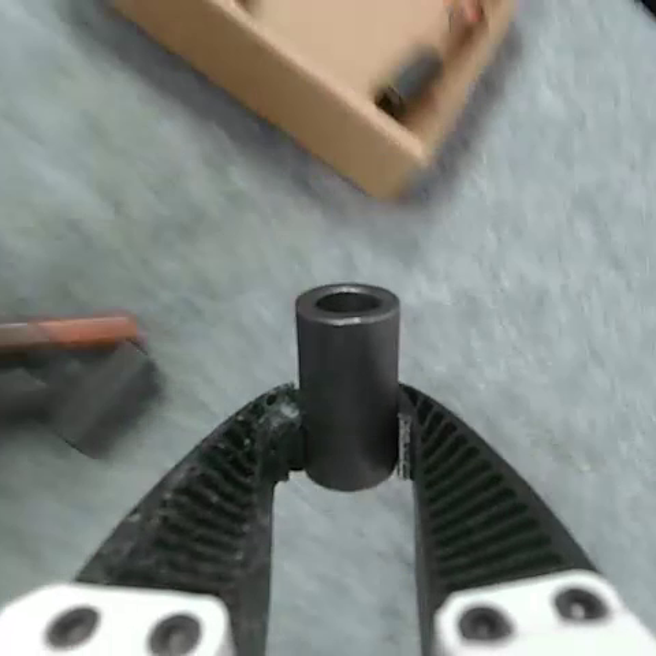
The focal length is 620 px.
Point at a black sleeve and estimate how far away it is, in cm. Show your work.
Location: (347, 361)
Opposite edges: (347, 283), (347, 491)
Apparent size = 491 - 283 = 208 px
True size ≈ 4.0 cm
Distance = focal length × true size / apparent size = 620 × 4.0 / 208 = 11.9 cm
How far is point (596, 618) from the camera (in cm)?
7.7
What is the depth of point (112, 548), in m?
0.085
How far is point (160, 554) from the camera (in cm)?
8.5
